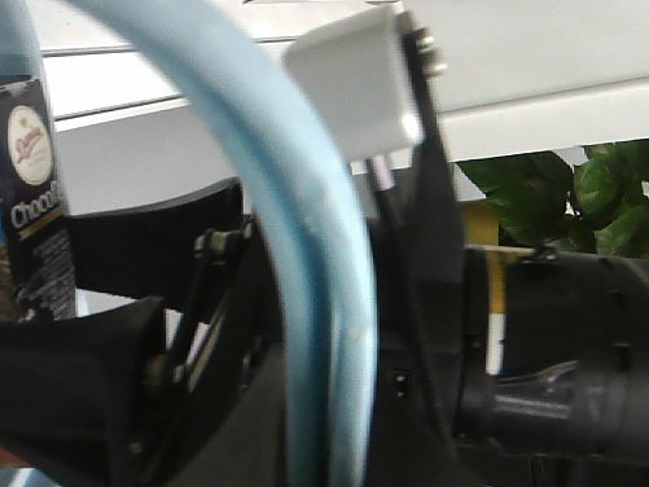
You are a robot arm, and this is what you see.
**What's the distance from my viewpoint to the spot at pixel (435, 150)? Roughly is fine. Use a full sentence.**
The distance from the camera to the spot at pixel (435, 150) is 150 mm.

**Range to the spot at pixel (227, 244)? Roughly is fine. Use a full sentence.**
The spot at pixel (227, 244) lies at roughly 194 mm from the camera.

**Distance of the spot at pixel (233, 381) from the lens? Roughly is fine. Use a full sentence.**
The spot at pixel (233, 381) appears at a camera distance of 151 mm.

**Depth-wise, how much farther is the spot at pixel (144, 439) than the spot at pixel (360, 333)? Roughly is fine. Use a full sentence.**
Seen from the camera, the spot at pixel (144, 439) lies further off than the spot at pixel (360, 333) by about 61 mm.

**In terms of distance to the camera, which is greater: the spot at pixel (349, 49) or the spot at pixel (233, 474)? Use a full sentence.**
Of the spot at pixel (349, 49) and the spot at pixel (233, 474), the camera is farther from the spot at pixel (349, 49).

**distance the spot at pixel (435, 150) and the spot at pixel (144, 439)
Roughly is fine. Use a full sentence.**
A straight line from the spot at pixel (435, 150) to the spot at pixel (144, 439) would be 94 mm long.

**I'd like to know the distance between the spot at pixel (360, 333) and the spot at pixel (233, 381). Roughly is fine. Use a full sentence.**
The segment joining the spot at pixel (360, 333) and the spot at pixel (233, 381) has a length of 75 mm.

